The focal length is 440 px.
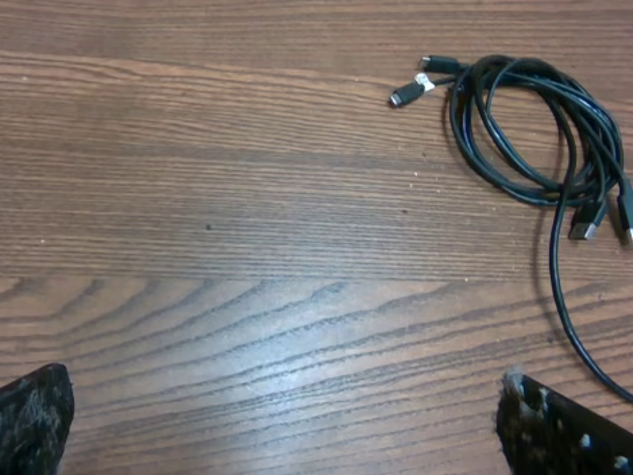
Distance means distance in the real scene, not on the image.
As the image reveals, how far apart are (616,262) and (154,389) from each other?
0.316 meters

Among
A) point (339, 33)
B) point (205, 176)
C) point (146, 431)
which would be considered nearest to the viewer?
point (146, 431)

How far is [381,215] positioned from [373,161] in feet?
0.137

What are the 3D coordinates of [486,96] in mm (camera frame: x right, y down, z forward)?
(134, -112, 354)

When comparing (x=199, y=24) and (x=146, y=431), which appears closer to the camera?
(x=146, y=431)

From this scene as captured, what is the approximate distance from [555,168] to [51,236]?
0.351m

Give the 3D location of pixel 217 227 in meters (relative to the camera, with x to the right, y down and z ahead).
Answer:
(-0.061, -0.006, 0.266)

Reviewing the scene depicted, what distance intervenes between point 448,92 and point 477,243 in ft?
0.414

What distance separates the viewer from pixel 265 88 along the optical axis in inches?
12.37

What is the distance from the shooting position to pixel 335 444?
234mm

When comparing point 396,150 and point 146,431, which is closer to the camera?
point 146,431

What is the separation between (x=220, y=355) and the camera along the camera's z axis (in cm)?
23.8

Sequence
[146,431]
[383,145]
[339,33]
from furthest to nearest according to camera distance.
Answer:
[339,33], [383,145], [146,431]

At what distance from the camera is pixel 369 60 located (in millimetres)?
345

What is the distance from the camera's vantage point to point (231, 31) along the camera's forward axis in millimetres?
328

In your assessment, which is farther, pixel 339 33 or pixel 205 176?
pixel 339 33

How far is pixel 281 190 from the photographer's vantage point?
0.935 feet

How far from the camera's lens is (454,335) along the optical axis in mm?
272

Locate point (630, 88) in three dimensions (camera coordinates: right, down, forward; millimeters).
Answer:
(274, -130, 395)

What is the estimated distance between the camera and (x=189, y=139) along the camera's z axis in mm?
285

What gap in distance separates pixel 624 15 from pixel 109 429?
1.815 feet

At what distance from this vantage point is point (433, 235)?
296mm

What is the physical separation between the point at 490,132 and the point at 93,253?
272 mm
